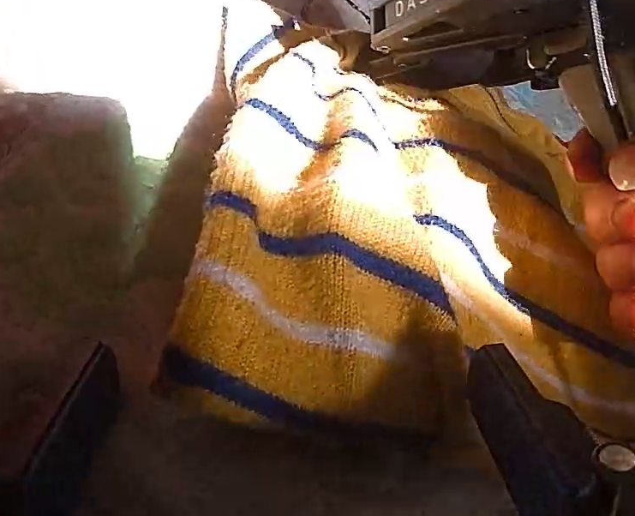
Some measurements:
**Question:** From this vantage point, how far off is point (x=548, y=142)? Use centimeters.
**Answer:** 36.1 cm.

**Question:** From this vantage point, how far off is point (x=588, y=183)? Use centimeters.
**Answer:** 15.8 cm.

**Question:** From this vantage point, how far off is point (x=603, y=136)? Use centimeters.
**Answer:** 14.6 cm.

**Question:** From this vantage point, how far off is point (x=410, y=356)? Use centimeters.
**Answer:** 12.3 cm.

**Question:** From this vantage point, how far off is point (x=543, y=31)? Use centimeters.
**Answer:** 13.8 cm.

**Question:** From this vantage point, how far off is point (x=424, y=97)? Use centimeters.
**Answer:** 22.2 cm.

